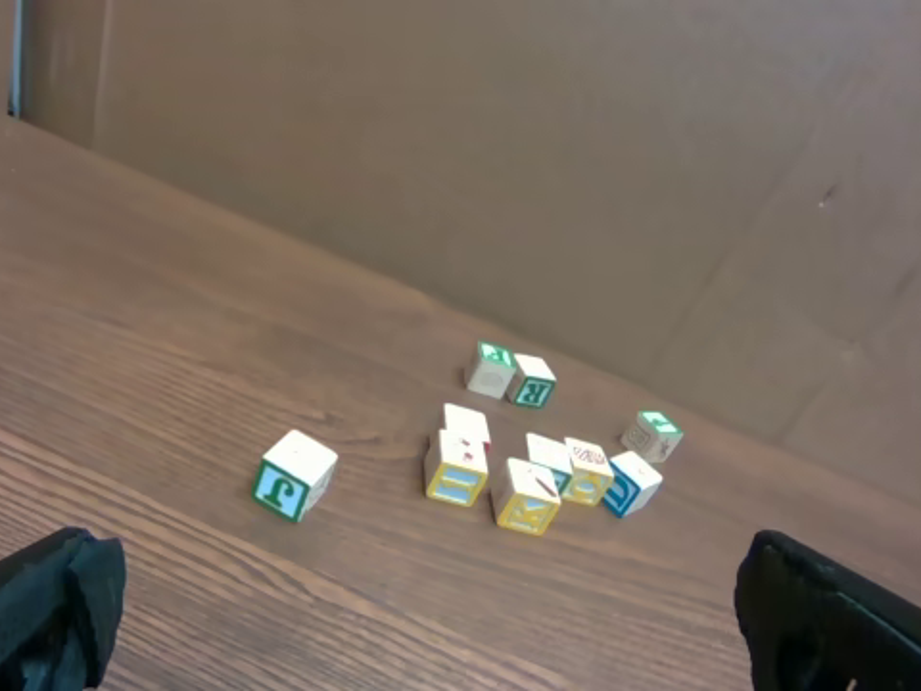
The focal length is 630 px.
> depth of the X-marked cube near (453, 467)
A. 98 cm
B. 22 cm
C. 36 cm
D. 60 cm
C
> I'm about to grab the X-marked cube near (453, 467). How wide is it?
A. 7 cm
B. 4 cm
B
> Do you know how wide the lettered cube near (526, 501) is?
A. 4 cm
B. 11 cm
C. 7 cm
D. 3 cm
A
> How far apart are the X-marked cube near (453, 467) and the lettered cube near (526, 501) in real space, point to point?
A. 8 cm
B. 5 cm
B
